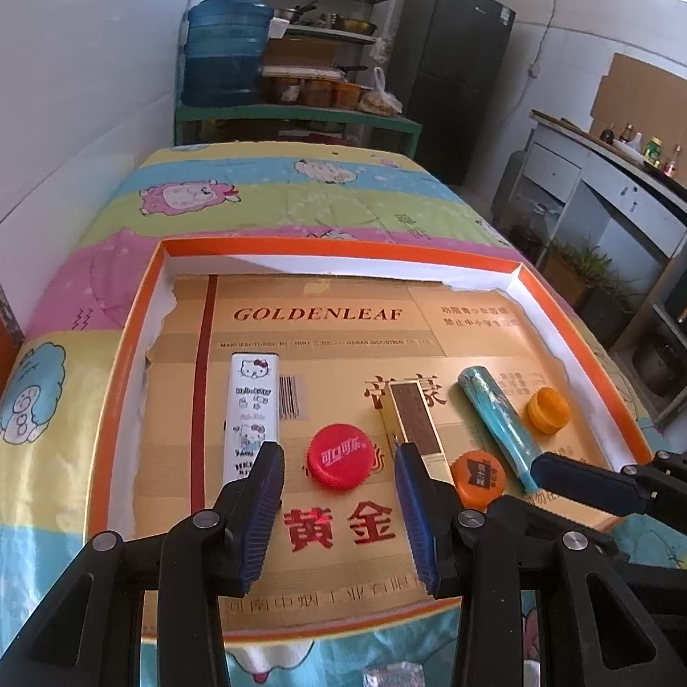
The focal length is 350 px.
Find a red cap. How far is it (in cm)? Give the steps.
Pixel: (340, 454)
Opposite edges: (308, 450), (373, 463)
Apparent span = sqrt((373 - 308)**2 + (463 - 450)**2) = 66 px
Physical span ~ 2.9 cm
Depth = focal length * physical span / apparent span = 350 * 2.9 / 66 = 15.4 cm
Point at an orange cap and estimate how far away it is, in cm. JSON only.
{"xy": [479, 478], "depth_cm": 15.2}
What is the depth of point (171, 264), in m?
0.220
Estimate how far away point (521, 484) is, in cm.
16.7
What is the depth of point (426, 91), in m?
1.601
